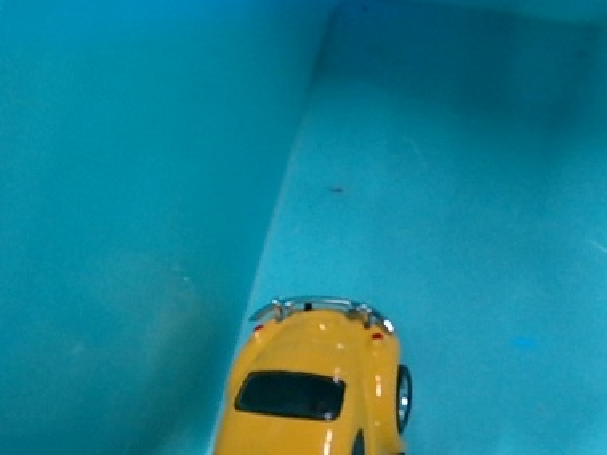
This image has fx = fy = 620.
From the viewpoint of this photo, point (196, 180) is 15.7 cm away.
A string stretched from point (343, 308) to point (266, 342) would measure 2.1 cm.
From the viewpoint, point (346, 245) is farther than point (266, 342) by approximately 3.4 cm.
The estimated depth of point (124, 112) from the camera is 13.0 cm.
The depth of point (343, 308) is 15.4 cm.
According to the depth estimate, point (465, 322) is 16.9 cm from the camera.
